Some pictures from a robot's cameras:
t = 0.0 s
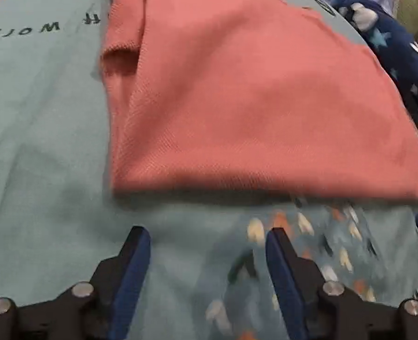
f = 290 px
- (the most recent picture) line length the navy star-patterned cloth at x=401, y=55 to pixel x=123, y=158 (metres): 0.587
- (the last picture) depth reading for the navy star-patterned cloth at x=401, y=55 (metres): 0.453
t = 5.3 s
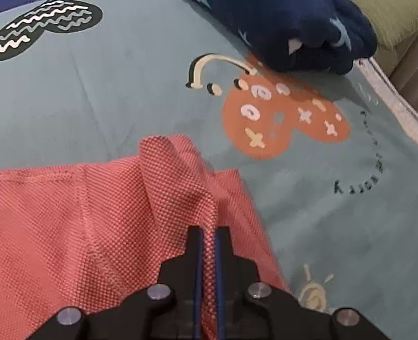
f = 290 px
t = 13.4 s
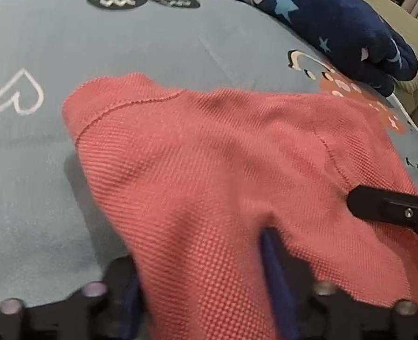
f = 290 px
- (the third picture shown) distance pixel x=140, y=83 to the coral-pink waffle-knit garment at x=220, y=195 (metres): 0.079
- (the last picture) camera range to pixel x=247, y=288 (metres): 0.088
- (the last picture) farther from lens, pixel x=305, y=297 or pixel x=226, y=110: pixel x=226, y=110
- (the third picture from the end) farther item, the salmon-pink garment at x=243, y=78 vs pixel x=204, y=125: salmon-pink garment at x=243, y=78
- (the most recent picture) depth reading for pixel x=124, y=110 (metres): 0.128
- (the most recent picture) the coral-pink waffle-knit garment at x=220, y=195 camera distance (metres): 0.112
